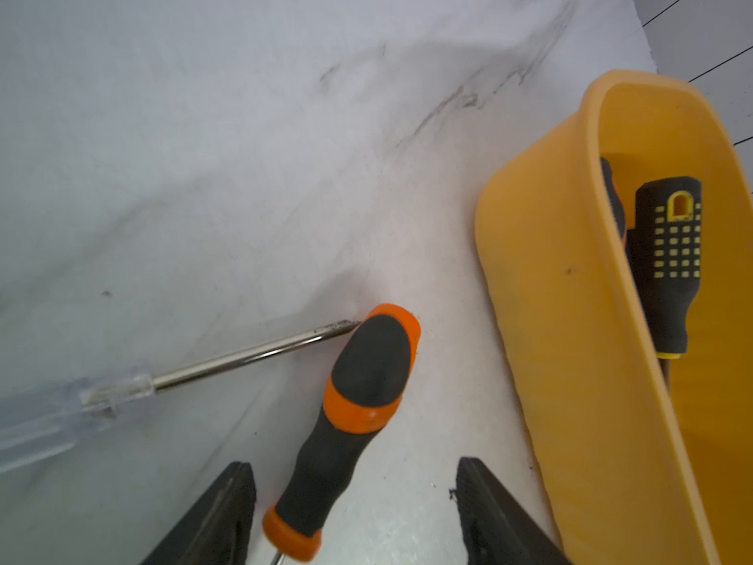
(1) Along the gripper frame's vertical axis, how far is the yellow plastic storage box at (x=543, y=299) from where the gripper points, in millimeters?
Solution: Up by 25 millimeters
(2) how far forward along the tool axis is the yellow plastic storage box at (x=543, y=299) relative to the finger tips
Use millimeters.
Solution: Approx. 53 millimeters
(3) The black-and-orange rubber-handled screwdriver at (x=348, y=414): lateral and vertical shift needed to align the TCP, in millimeters?
Solution: Right by 2 millimeters, then up by 12 millimeters
(4) Based on this wrist cam shot, is the yellow plastic storage box at (x=543, y=299) left of where the TCP is now?
Solution: No
(5) If the hand keeps moving straight where it points, how far until the fingertips are level with the black-and-orange rubber-handled screwdriver at (x=348, y=414), in millimeters?
Solution: Approx. 9 millimeters
